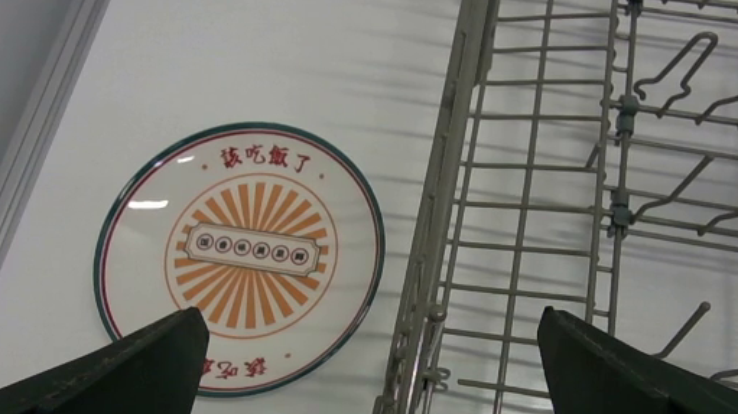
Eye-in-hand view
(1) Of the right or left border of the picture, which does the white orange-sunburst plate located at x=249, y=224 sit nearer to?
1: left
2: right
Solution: 1
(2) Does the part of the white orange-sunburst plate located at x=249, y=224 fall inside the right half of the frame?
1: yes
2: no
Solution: 2
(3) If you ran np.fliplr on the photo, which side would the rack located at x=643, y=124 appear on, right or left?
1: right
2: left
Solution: 2
